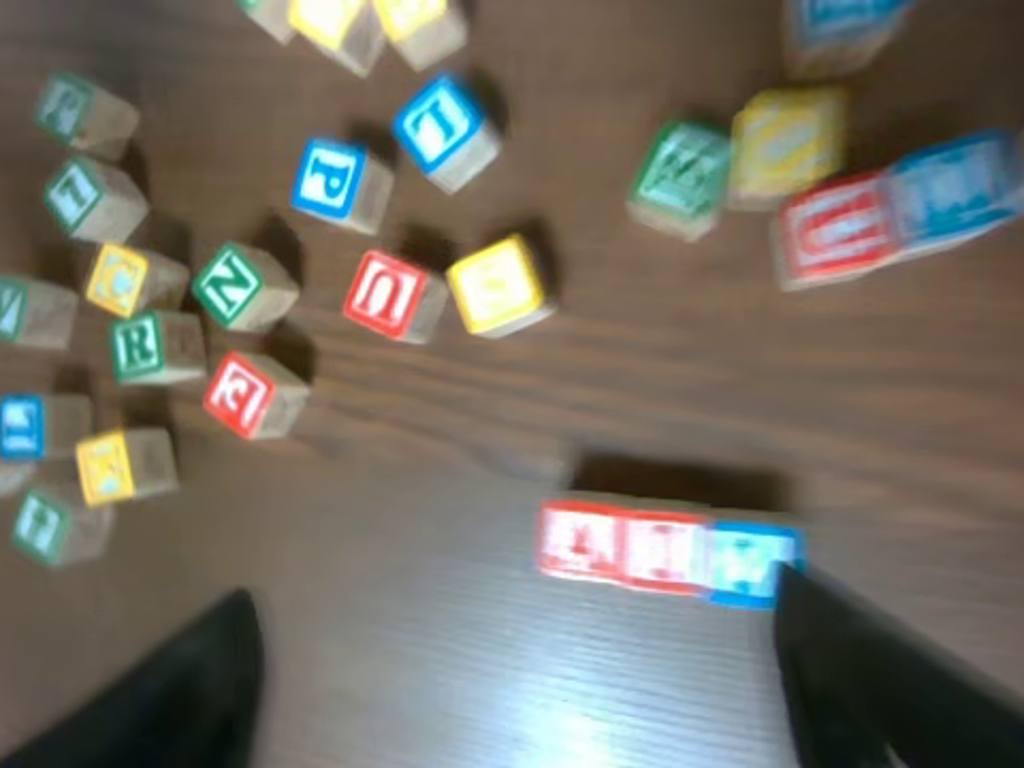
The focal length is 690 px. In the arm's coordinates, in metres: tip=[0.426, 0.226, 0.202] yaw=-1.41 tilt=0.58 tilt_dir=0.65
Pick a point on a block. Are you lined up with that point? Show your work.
Block: at (400, 295)
Spot straight below the gripper: (635, 506)
Error right in the picture ≈ -0.097 m
Error up in the picture ≈ 0.085 m
Picture right, in the arm's axes = (cos(yaw), sin(yaw)) = (cos(-1.41), sin(-1.41)) = (0.160, -0.987)
Picture up, in the arm's axes = (-sin(yaw), cos(yaw)) = (0.987, 0.160)
Move = error right · picture right + error up · picture up = -0.097 · (0.160, -0.987) + 0.085 · (0.987, 0.160) = (0.068, 0.109) m
New position = tip + move = (0.426, 0.226) + (0.068, 0.109) = (0.494, 0.335) m
Length of the move = √(0.068² + 0.109²) = 0.128 m
Lined up (within 0.02 m)? 0.128 ≥ 0.02, so no
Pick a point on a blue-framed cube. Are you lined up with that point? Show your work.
Blue-framed cube: at (749, 551)
Spot straight below the gripper: (635, 506)
Error right in the picture ≈ 0.041 m
Error up in the picture ≈ -0.015 m
Picture right, in the arm's axes = (cos(yaw), sin(yaw)) = (cos(-1.41), sin(-1.41)) = (0.160, -0.987)
Picture up, in the arm's axes = (-sin(yaw), cos(yaw)) = (0.987, 0.160)
Move = error right · picture right + error up · picture up = 0.041 · (0.160, -0.987) + (-0.015) · (0.987, 0.160) = (-0.008, -0.043) m
New position = tip + move = (0.426, 0.226) + (-0.008, -0.043) = (0.418, 0.183) m
Length of the move = √((-0.008)² + (-0.043)²) = 0.044 m
Lined up (within 0.02 m)? 0.044 ≥ 0.02, so no
